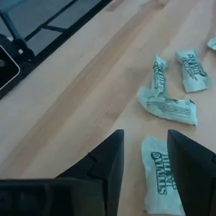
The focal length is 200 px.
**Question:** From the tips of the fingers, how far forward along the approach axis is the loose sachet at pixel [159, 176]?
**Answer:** 1.4 centimeters

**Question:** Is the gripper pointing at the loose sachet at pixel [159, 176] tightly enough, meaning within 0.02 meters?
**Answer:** No

